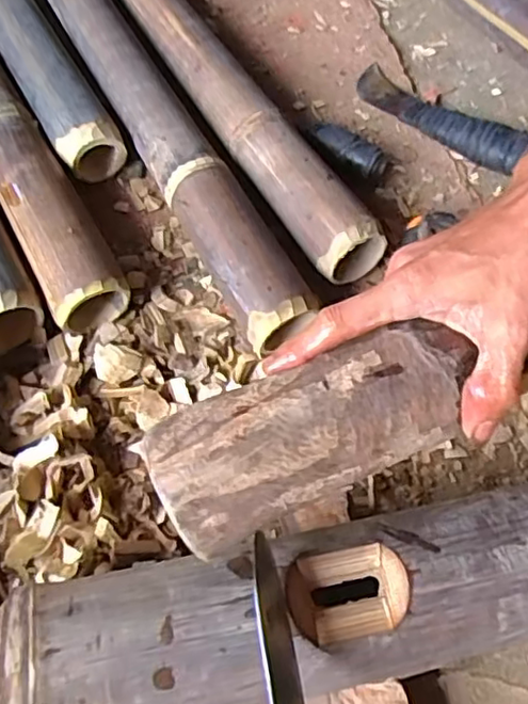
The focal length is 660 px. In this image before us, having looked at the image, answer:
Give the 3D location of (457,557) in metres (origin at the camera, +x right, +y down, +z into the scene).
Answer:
(0.100, 0.104, 0.360)

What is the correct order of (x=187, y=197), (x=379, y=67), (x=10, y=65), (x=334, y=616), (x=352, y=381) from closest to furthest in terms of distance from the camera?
(x=352, y=381) < (x=334, y=616) < (x=187, y=197) < (x=10, y=65) < (x=379, y=67)

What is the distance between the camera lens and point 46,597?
13.29 inches

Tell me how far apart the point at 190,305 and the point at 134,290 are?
46 mm

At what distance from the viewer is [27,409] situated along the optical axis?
1.544 ft

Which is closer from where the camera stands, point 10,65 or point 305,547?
point 305,547

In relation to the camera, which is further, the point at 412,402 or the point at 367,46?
the point at 367,46

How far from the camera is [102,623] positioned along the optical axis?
32.9 cm

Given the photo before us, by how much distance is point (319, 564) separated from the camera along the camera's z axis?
0.357m

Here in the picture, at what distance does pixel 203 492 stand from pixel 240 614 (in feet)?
0.252

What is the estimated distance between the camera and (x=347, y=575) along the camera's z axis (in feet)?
1.175

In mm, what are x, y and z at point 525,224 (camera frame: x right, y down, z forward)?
(120, -60, 299)

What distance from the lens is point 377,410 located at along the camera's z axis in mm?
310

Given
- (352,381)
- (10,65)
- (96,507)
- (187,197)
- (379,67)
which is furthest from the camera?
(379,67)

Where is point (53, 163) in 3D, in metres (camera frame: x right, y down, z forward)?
(-0.178, -0.160, 0.534)

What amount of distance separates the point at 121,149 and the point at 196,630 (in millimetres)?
395

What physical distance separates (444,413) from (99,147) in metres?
0.385

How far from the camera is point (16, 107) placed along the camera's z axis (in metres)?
0.555

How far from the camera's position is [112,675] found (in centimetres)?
32.2

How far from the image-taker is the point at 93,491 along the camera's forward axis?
0.435m

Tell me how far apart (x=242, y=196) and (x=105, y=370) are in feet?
0.563

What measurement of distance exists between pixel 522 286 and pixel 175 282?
12.16 inches
